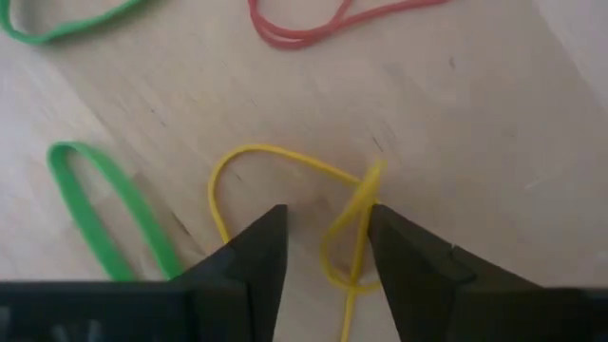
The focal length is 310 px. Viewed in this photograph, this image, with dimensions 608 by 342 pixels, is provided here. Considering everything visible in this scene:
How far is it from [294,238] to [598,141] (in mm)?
100

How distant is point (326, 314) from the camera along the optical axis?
10.5 centimetres

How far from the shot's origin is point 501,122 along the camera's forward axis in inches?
3.72

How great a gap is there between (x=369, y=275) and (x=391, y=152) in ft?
0.137

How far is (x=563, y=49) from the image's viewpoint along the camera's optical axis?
0.302 feet

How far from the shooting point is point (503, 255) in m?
0.101

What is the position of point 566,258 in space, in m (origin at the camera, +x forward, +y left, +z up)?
(0.098, -0.085, -0.028)

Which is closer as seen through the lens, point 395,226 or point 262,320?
point 262,320

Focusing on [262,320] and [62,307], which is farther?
[262,320]

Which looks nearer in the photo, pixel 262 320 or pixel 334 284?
pixel 262 320

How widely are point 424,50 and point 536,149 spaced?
0.046m

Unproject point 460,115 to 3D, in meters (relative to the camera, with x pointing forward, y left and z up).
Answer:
(0.097, -0.050, 0.018)

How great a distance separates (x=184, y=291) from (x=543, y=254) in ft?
0.367

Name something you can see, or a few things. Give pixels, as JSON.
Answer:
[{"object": "twisted yellow band", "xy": [359, 214]}]

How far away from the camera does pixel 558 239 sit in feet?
0.320

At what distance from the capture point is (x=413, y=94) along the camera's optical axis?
0.096 m

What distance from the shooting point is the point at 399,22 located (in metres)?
0.093

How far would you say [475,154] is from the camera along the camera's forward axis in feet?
0.314
